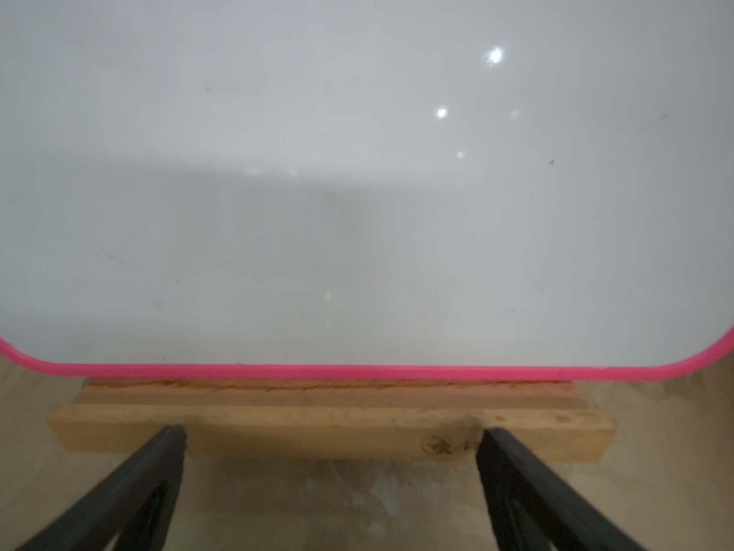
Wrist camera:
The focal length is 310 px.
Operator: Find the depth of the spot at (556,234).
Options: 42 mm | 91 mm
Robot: 91 mm
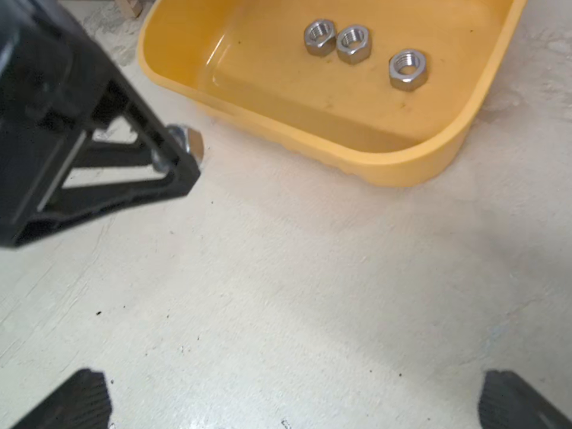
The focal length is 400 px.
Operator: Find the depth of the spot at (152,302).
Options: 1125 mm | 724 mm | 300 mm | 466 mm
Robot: 300 mm
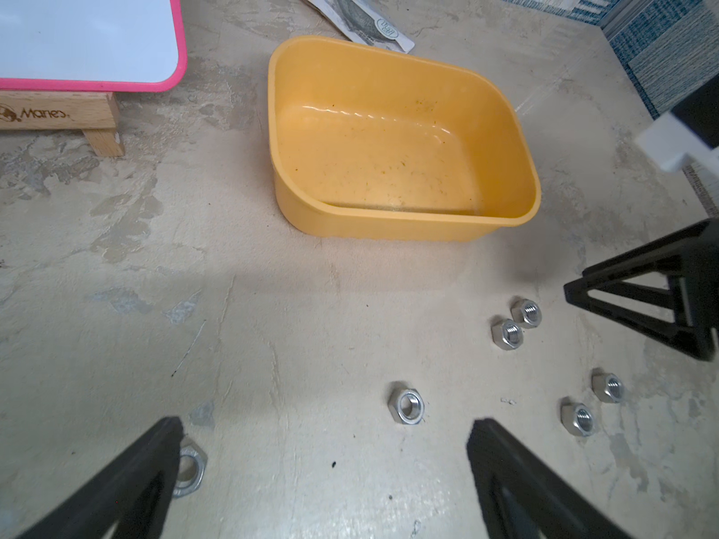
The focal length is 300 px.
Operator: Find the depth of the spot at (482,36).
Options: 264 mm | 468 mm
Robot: 468 mm
